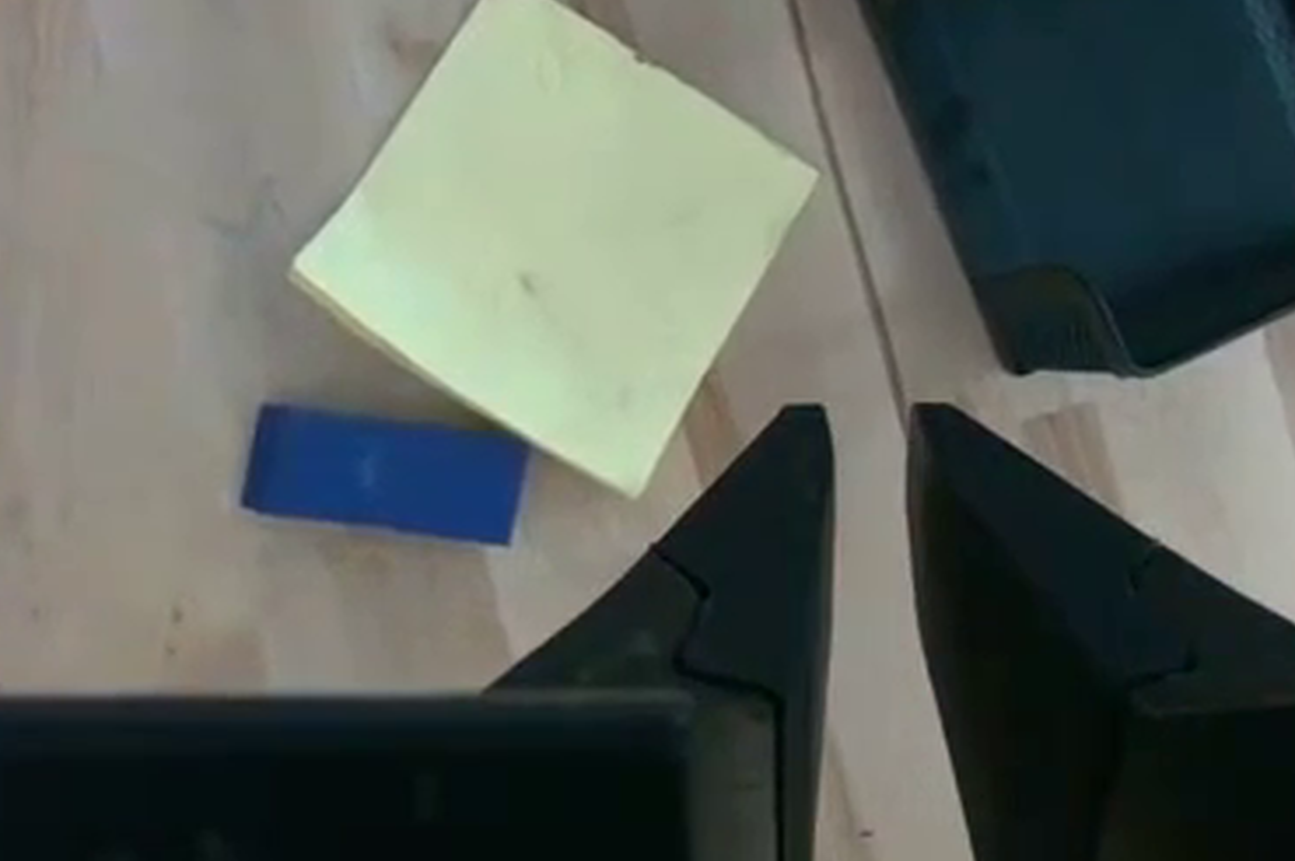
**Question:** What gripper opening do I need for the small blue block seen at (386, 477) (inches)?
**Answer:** I'd say 0.8 in.

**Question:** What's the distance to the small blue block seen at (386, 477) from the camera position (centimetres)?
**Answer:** About 21.0 cm.

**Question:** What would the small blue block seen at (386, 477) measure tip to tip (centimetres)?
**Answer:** My estimate is 4.9 cm.

